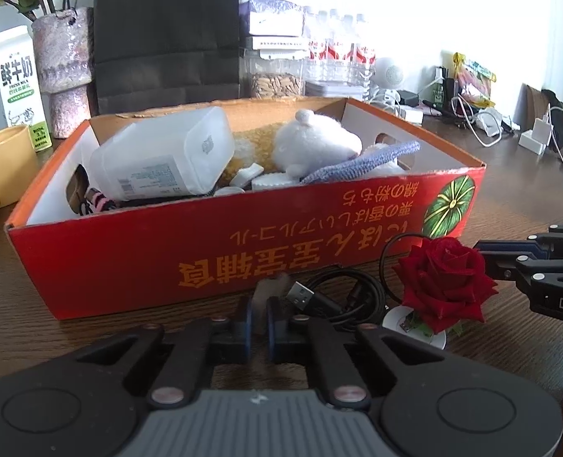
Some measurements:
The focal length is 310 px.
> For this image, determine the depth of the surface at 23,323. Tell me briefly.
The surface at 23,323 is at a depth of 14.4 centimetres.
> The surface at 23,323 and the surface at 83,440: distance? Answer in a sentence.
The surface at 83,440 lies at a distance from the surface at 23,323 of about 17.1 centimetres.
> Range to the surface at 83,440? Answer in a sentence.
Looking through the camera, the surface at 83,440 is about 3.7 centimetres away.
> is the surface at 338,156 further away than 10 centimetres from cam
yes
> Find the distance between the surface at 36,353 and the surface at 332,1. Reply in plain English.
Straight-line distance, the surface at 36,353 to the surface at 332,1: 75.0 centimetres.
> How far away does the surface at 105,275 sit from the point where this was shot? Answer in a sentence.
As far as I can tell, the surface at 105,275 is 14.3 centimetres from the camera.
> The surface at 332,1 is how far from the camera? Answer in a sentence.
In this image, the depth of the surface at 332,1 is roughly 54.1 centimetres.
